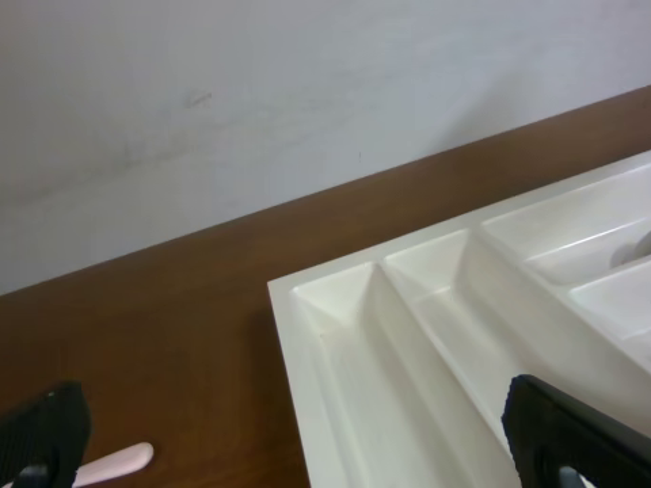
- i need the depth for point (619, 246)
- 0.377 m from the camera.
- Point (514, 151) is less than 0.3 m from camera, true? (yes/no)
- No
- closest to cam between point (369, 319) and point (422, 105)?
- It looks like point (369, 319) is nearer.
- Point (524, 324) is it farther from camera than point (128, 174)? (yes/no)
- No
